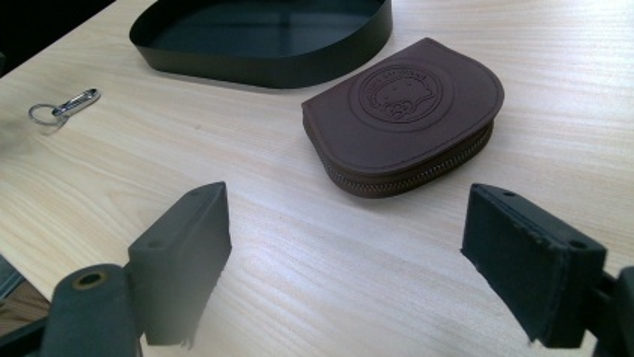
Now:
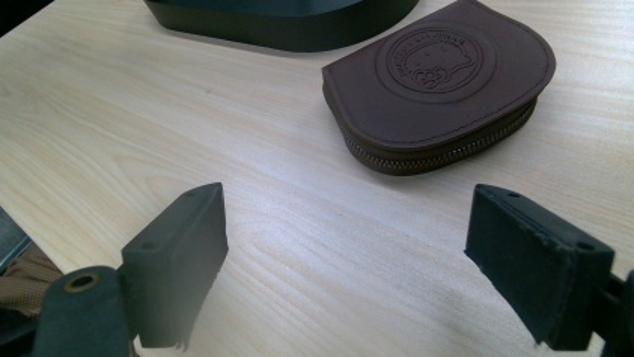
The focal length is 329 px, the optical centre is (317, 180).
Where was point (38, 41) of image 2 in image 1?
[31, 85]
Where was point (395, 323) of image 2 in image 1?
[376, 334]
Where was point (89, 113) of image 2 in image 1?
[82, 152]
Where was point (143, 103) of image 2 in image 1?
[135, 140]
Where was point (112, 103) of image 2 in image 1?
[104, 141]
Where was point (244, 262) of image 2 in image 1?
[234, 286]
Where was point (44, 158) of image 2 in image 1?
[37, 197]
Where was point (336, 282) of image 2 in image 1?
[321, 300]
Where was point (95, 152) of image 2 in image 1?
[88, 189]
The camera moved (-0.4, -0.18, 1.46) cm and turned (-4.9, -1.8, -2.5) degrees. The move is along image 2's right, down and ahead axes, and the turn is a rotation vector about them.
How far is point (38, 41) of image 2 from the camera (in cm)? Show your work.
In image 1: (31, 85)
Lens distortion: small
Without the rotation = (31, 85) rotated by (4.9, 1.8, 2.5) degrees = (45, 44)
Disparity in x = 45 - 38 = 7 px, too small to triangulate
Depth ≈ 38.9 cm
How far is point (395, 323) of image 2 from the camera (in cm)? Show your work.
In image 1: (376, 334)
Lens distortion: small
Without the rotation = (376, 334) rotated by (4.9, 1.8, 2.5) degrees = (378, 304)
Disparity in y = 304 - 323 = -19 px
Pixels from centre = 304 - 180 = 124 px
Depth = (focal length × move down - pixels from centre × move ahead) / disparity = (329 × (-0.18) - 124 × 1.46) / (-19) = (-59.22 - 181.04) / (-19) = -240.26 / (-19) = 12.6 cm
